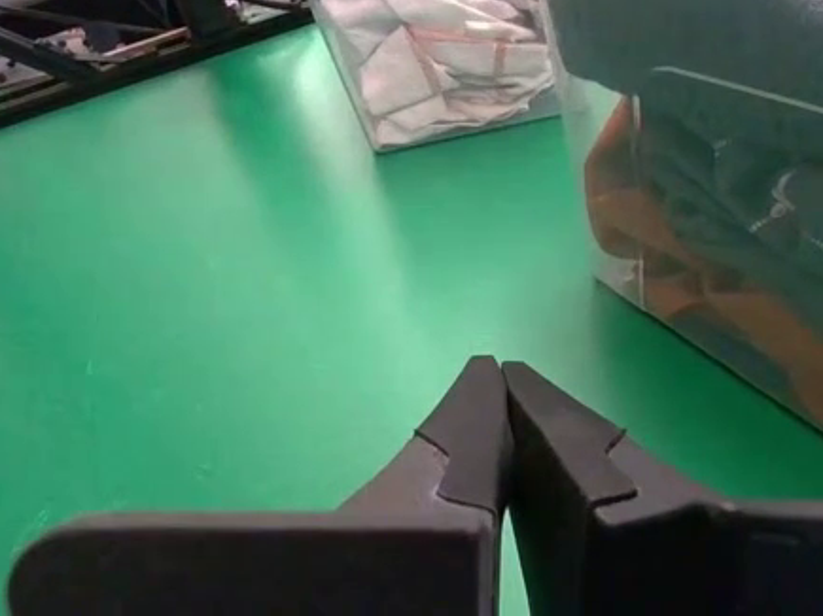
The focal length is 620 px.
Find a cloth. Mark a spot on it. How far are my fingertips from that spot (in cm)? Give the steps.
Where the fingertips would meet: at (499, 382), depth ≈ 10.9 cm
Cloth: at (447, 65), depth ≈ 36.9 cm
Forward = object depth - fingertip depth = 36.9 - 10.9 = 26.0 cm
Right of the fingertips ≈ -0.6 cm
Down from the fingertips ≈ -14.7 cm
Total distance = √(forward² + right² + down²) = √(26.0² + (-0.6)² + (-14.7)²) = 29.9 cm
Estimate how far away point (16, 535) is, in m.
0.241
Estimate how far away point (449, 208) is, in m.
0.347
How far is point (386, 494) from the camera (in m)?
0.060
